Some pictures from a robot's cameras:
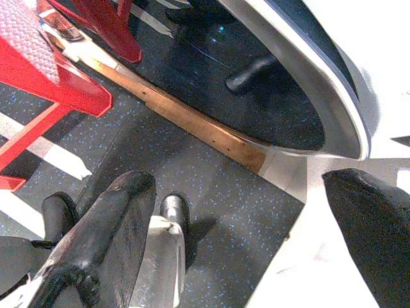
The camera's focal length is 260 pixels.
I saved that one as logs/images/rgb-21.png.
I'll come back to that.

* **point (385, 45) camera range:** 5.8in
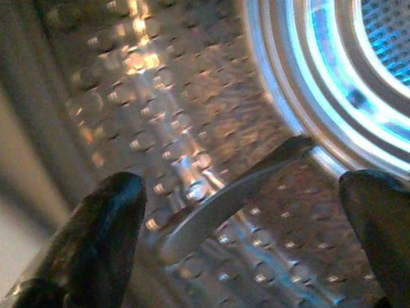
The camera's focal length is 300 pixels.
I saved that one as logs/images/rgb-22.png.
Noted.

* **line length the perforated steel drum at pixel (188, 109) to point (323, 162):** 8.7in
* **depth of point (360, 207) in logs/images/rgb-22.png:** 3.4in
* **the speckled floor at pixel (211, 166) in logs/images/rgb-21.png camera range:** 25.0in
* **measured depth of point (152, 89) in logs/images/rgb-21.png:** 25.4in
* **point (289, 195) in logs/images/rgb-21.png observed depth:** 25.3in
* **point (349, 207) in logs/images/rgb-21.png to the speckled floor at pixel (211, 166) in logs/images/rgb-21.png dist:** 21.8in
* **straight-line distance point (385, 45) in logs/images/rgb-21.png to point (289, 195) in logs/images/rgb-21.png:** 21.1in
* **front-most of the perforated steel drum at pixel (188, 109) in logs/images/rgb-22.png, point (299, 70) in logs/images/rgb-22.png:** The perforated steel drum at pixel (188, 109) in logs/images/rgb-22.png
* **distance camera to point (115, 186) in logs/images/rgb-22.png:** 3.2in
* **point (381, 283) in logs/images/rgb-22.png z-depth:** 3.1in
